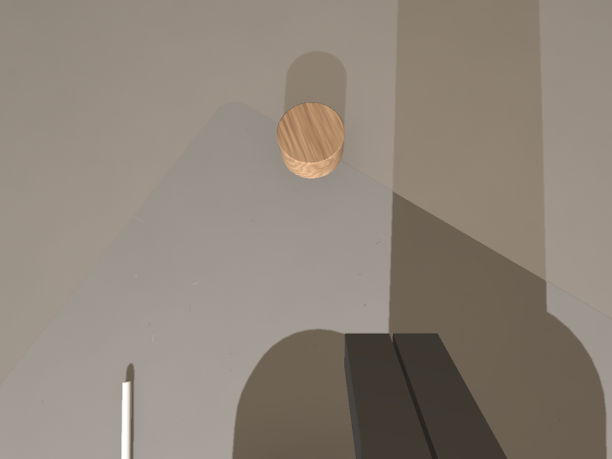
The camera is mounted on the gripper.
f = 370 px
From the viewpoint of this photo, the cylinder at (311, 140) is 21.3 cm away.
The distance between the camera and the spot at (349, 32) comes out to 25.6 cm.
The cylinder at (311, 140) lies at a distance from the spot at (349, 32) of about 9.9 cm.
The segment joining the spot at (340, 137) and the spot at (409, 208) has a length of 6.0 cm.
